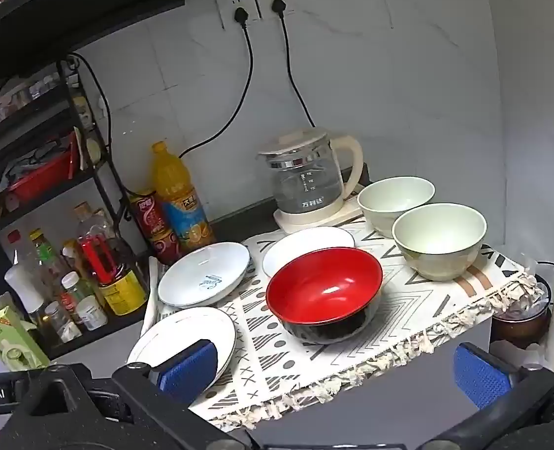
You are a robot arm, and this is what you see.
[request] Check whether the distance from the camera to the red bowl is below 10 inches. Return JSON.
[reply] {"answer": false}
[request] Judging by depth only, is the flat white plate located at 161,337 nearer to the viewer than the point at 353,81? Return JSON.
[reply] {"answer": true}
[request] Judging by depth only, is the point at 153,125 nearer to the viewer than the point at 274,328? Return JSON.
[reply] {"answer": false}
